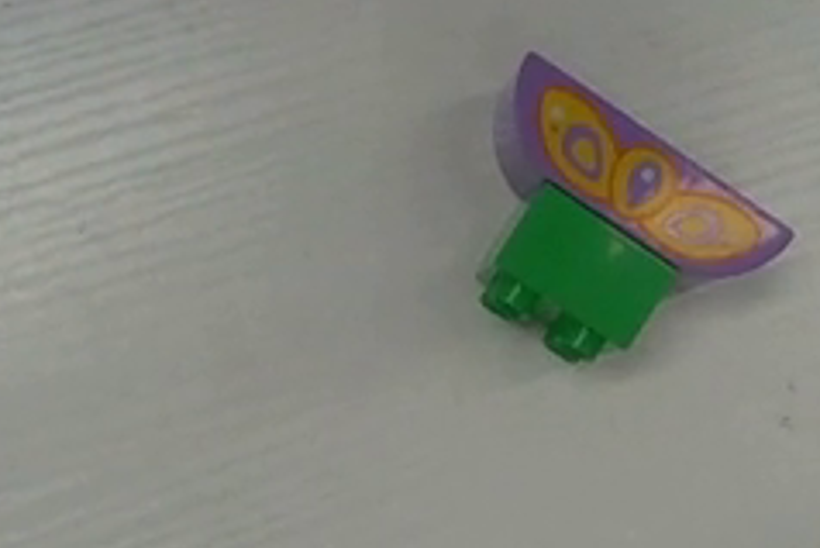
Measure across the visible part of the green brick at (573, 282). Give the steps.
Physical span ≈ 3.2 cm
Edges: (506, 237), (644, 329)
Span in the image = √((644 - 506)² + (329 - 237)²) = 166 px
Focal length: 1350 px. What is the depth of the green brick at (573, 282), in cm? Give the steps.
Distance = focal length · physical span / span in the image = 1350 · 3.2 / 166 = 26.0 cm
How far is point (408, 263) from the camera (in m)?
0.29
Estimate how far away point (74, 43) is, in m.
0.28
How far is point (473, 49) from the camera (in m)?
0.28
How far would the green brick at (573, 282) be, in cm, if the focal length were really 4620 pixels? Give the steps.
Distance = focal length · physical span / span in the image = 4620 · 3.2 / 166 = 89.1 cm
